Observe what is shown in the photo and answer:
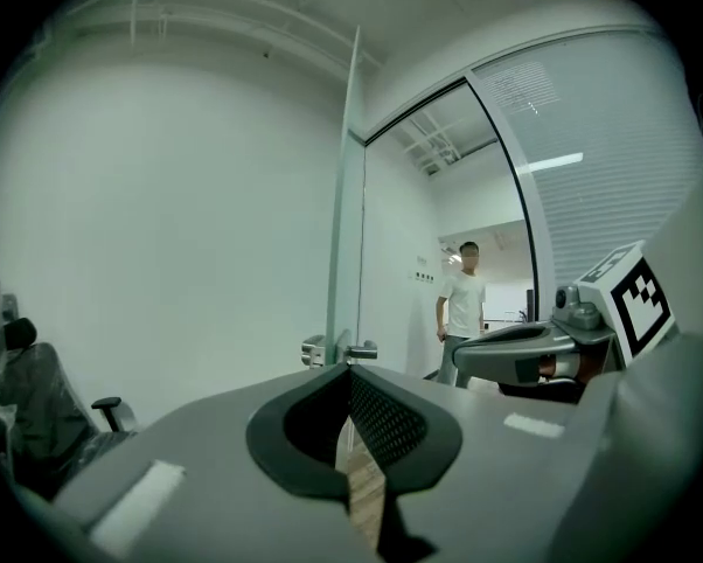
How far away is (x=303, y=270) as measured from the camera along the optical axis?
100.9 centimetres

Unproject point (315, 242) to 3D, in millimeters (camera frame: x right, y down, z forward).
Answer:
(-222, -246, 1074)

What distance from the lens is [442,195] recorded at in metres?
2.37

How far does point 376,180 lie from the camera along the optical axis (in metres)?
1.57

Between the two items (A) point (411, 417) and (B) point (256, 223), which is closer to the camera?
(A) point (411, 417)

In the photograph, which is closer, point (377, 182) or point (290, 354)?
point (290, 354)

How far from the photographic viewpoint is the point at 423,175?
7.637 ft

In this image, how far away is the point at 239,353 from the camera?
76.0 cm

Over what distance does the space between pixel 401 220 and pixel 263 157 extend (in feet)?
4.63

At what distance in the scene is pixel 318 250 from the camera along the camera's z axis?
1.08 metres

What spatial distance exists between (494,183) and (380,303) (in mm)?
2195

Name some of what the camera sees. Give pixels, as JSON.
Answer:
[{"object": "handle", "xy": [363, 352]}]

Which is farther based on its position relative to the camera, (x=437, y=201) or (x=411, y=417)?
(x=437, y=201)

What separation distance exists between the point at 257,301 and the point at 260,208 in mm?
514

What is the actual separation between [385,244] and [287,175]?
1003 mm

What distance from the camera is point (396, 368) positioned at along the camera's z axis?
1.63 meters

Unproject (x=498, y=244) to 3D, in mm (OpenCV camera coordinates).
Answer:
(2794, -709, 2782)

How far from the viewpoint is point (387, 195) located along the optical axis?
1.66m
